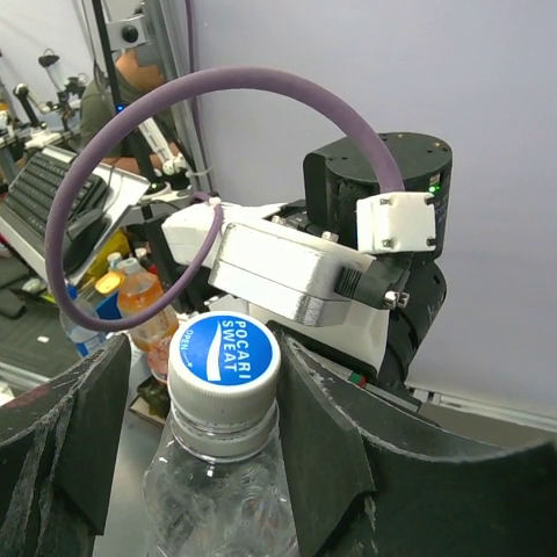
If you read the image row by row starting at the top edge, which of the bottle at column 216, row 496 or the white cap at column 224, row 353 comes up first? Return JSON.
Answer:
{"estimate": "the white cap"}
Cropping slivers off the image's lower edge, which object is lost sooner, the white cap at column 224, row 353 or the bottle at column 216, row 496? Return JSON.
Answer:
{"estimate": "the bottle"}
